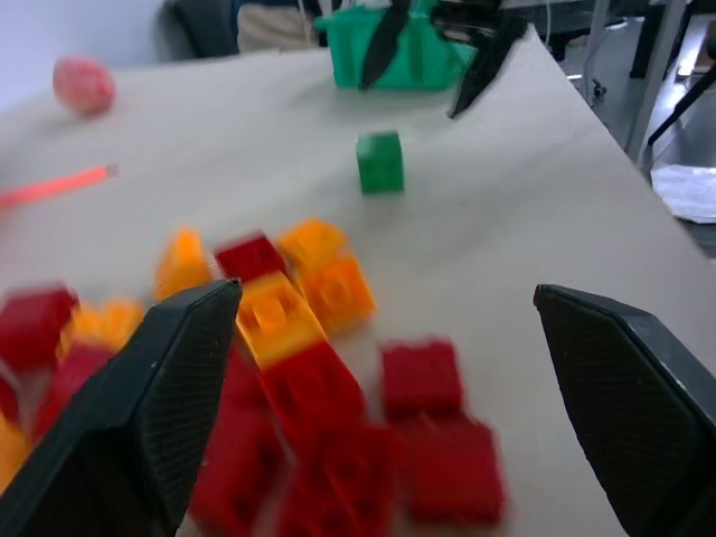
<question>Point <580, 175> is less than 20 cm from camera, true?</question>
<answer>No</answer>
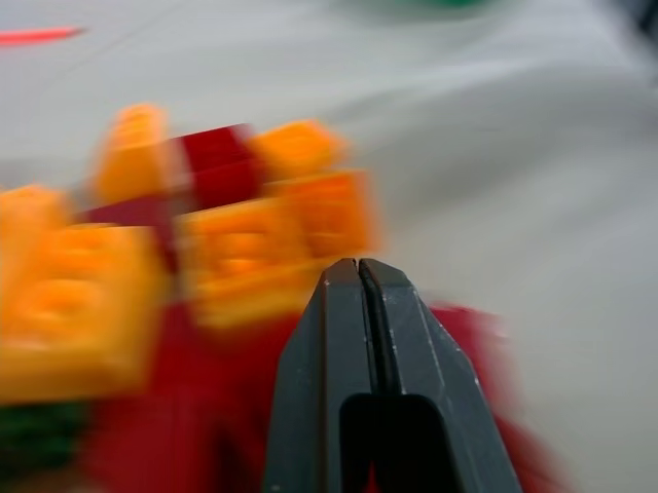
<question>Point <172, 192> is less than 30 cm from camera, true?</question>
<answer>Yes</answer>
